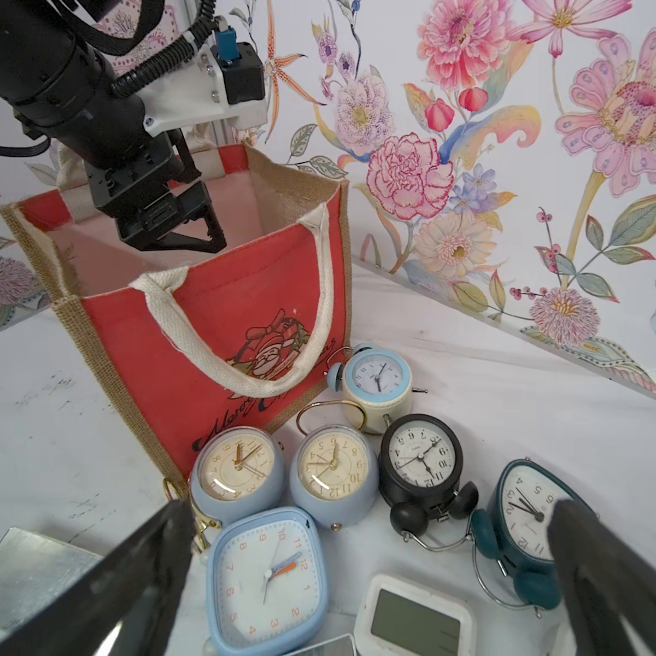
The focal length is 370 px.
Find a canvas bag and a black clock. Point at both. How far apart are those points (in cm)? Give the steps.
Canvas bag: pixel (204, 349), depth ≈ 27.4 cm
Black clock: pixel (420, 472), depth ≈ 35.7 cm
Offset in the image plane ≈ 20.9 cm
Depth offset = 35.7 − 27.4 = 8.3 cm
Straight-line distance = √(offset in the image plane² + depth offset²) = √(20.9² + 8.3²) = 22.5 cm
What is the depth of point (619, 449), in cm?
41.7
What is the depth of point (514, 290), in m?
0.557
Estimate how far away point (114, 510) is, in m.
0.364
